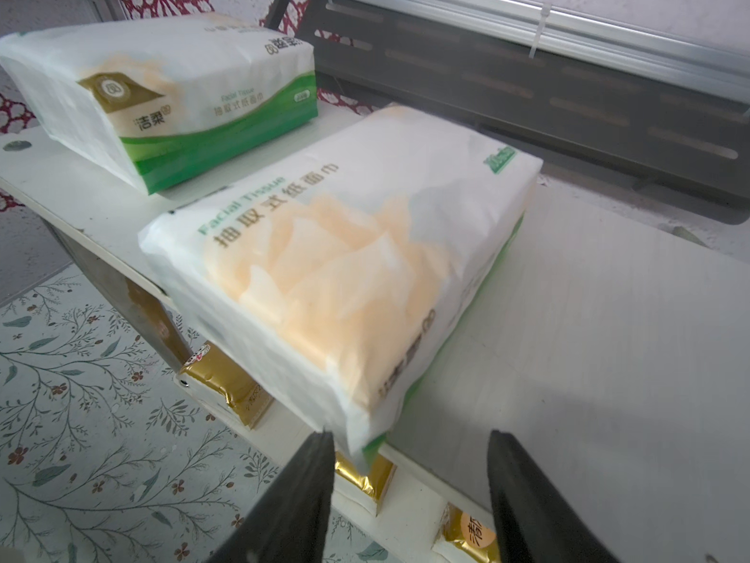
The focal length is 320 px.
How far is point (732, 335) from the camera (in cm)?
16.2
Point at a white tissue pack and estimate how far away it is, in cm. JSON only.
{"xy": [160, 95], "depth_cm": 15.7}
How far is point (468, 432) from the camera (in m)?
0.118
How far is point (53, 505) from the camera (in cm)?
36.0
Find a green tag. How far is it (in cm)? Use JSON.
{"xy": [495, 161], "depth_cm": 15.4}
